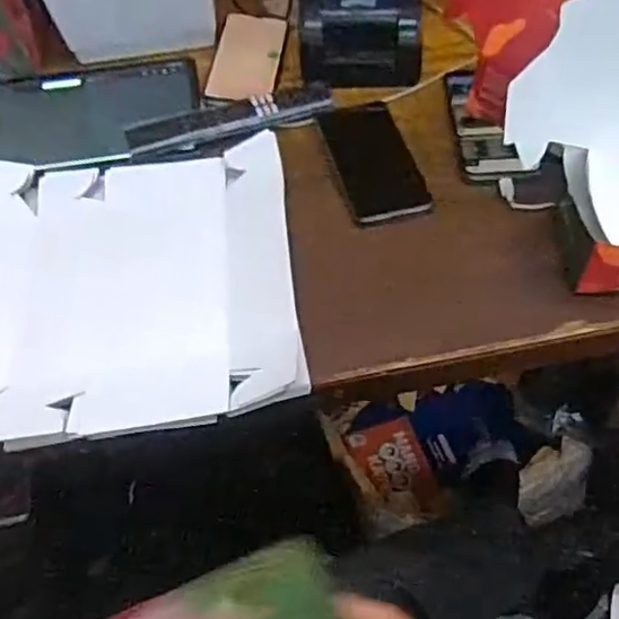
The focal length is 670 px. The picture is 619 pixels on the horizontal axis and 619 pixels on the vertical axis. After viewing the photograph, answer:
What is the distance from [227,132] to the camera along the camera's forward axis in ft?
2.323

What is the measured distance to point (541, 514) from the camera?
967 mm

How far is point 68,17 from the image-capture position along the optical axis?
780 millimetres

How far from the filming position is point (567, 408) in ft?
3.185

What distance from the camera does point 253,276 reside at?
0.572 metres

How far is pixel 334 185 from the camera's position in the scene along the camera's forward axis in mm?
649

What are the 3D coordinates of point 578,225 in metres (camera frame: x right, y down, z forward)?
(0.226, -0.064, 0.545)

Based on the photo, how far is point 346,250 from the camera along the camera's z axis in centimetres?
60.4

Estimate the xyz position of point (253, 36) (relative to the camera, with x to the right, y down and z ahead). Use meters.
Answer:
(-0.053, -0.300, 0.827)

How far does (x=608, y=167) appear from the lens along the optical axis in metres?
0.583

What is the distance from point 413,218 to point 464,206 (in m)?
0.050

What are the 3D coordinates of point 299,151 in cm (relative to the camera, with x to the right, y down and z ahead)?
(-0.1, -14.0, 66.2)

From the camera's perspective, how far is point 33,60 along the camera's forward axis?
81.3 centimetres
